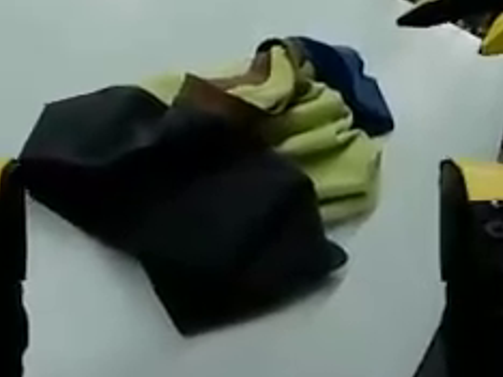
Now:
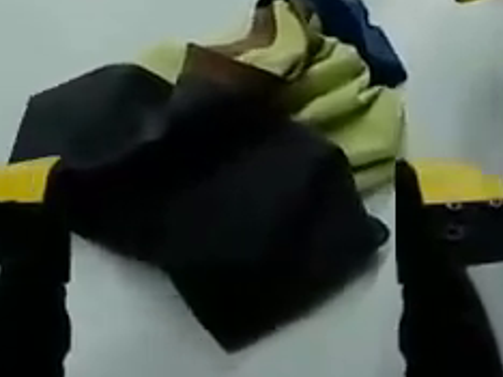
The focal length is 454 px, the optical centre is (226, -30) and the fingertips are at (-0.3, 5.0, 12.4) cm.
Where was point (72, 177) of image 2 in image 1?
[75, 173]
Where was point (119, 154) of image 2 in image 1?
[116, 158]
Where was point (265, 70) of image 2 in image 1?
[251, 103]
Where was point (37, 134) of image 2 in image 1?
[49, 136]
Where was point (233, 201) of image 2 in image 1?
[208, 212]
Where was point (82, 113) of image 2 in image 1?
[92, 122]
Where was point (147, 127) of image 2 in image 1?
[140, 137]
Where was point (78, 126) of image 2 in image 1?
[87, 132]
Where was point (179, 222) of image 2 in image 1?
[161, 226]
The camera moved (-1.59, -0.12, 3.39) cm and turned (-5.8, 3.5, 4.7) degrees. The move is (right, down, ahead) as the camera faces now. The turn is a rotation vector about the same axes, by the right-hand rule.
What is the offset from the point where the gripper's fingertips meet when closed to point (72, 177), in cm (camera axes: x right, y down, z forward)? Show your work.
Match in image 1: (75, 173)
Lens distortion: too large to triangulate
Estimated depth ≈ 17.2 cm
Right of the camera ≈ -6.6 cm
Down from the camera ≈ 8.9 cm
From the fingertips = (right, down, depth) − fingertips = (-6.6, 8.9, 17.2) − (-0.3, 5.0, 12.4) = (-6.3, 3.9, 4.8) cm
Is that point where the fingertips would close? no
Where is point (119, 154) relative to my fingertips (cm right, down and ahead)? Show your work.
Match in image 1: (116, 158)
Lens distortion: too large to triangulate
Estimated depth ≈ 17.7 cm
Right of the camera ≈ -4.6 cm
Down from the camera ≈ 7.7 cm
From the fingertips = (right, down, depth) − fingertips = (-4.6, 7.7, 17.7) − (-0.3, 5.0, 12.4) = (-4.3, 2.7, 5.3) cm
Is that point where the fingertips would close? no
